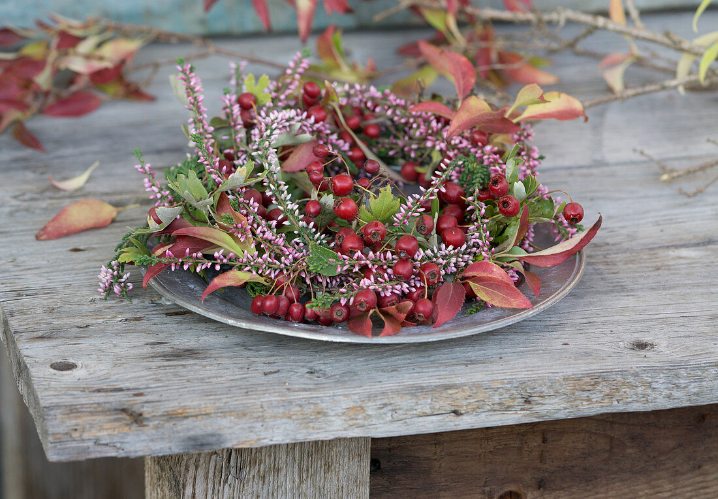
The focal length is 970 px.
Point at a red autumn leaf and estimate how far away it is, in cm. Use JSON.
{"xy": [562, 248], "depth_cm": 55.9}
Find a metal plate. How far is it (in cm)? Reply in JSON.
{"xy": [450, 330], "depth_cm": 52.0}
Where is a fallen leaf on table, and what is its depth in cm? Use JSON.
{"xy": [78, 219], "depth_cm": 66.6}
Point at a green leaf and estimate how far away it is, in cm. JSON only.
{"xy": [380, 207], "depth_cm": 53.6}
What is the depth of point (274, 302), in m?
0.526
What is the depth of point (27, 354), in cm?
53.3
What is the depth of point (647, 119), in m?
0.901
